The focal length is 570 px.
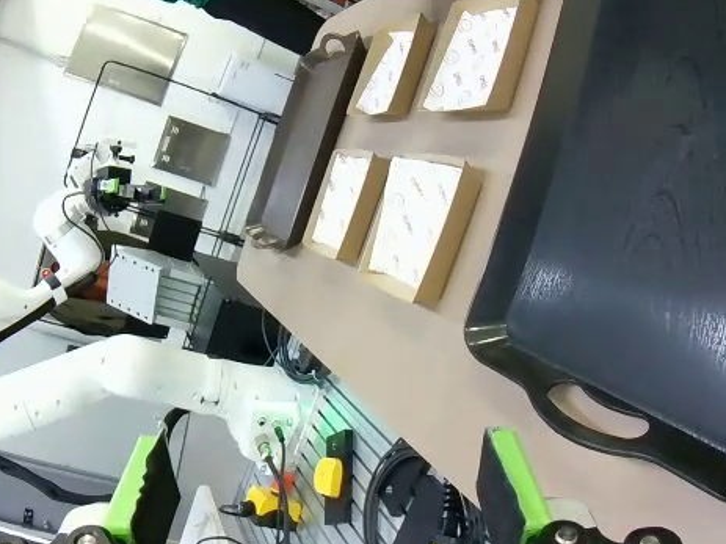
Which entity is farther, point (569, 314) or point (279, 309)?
point (279, 309)

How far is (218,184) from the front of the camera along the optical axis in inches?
166.57

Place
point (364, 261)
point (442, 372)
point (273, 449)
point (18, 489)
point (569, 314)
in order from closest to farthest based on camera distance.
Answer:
point (569, 314) < point (442, 372) < point (364, 261) < point (273, 449) < point (18, 489)

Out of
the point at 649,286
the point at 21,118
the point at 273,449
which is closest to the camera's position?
the point at 649,286

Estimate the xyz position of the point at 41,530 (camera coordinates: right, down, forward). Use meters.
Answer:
(-2.668, 2.182, 3.887)

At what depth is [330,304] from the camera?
0.753 m

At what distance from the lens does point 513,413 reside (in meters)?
0.420

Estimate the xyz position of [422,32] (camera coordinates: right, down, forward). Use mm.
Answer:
(82, -313, 698)

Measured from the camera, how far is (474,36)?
590 mm

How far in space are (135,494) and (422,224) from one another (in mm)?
495

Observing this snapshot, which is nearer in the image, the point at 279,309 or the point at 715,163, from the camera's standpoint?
the point at 715,163

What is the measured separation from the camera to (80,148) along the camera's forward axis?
369.4cm

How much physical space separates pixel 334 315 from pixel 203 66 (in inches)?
149.63

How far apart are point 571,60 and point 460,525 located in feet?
1.612

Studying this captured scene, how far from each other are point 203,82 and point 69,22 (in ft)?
3.685

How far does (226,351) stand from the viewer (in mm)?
1804

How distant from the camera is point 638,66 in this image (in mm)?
386

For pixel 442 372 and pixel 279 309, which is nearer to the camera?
pixel 442 372

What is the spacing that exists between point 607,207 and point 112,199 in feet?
2.914

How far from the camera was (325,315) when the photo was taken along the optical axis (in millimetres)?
755

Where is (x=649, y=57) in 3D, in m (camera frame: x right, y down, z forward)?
(0.222, -0.164, 0.377)

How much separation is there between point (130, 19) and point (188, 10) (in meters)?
0.446

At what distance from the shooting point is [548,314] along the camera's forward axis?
0.415 meters
